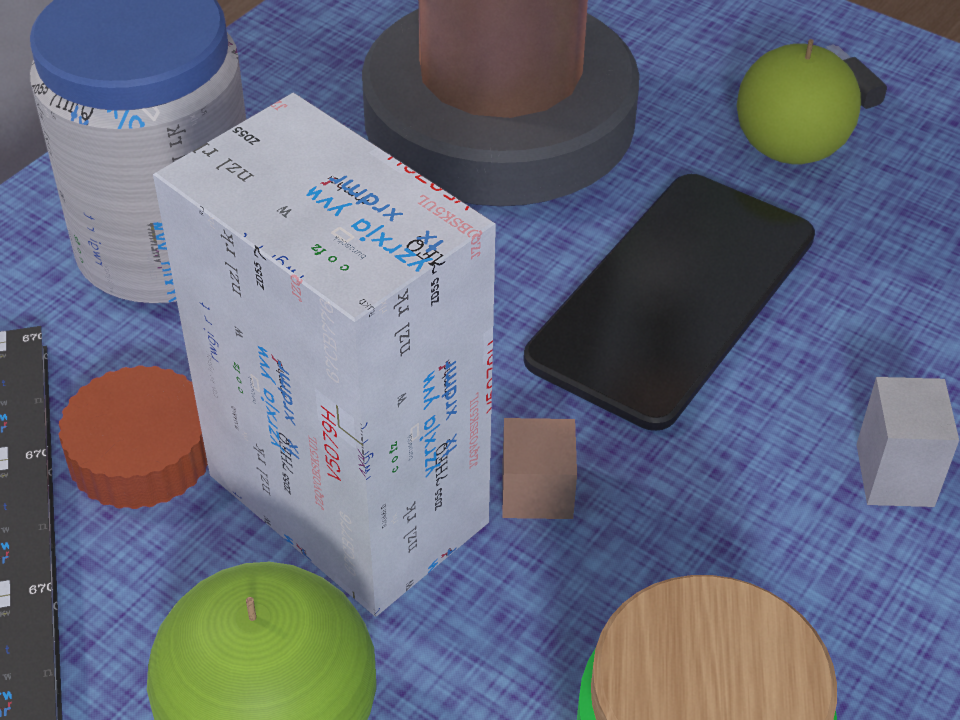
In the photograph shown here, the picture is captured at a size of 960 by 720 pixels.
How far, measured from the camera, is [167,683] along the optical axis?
0.508 metres

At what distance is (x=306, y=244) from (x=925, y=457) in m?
0.270

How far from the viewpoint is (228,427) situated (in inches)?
23.50

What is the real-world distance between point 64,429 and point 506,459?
0.597 ft

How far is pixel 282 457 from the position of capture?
57.4cm

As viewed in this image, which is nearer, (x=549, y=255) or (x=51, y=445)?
(x=51, y=445)

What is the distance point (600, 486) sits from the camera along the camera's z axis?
2.099ft

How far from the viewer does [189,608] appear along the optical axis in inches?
20.40

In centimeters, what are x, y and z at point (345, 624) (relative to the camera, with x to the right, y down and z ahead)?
(-4.5, 8.9, 52.1)

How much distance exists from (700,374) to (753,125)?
0.505 feet

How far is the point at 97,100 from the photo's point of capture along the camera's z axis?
623 mm

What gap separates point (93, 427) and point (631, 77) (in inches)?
12.65

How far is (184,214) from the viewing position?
1.708ft

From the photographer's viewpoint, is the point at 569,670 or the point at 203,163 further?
the point at 569,670

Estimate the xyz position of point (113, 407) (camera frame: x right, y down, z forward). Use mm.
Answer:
(-152, 20, 639)

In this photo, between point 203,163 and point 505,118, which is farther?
point 505,118

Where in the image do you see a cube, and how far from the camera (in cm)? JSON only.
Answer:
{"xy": [539, 468], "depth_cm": 60.9}

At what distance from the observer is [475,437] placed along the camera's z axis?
1.892 feet

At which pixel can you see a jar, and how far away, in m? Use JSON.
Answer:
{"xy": [128, 122], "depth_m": 0.628}
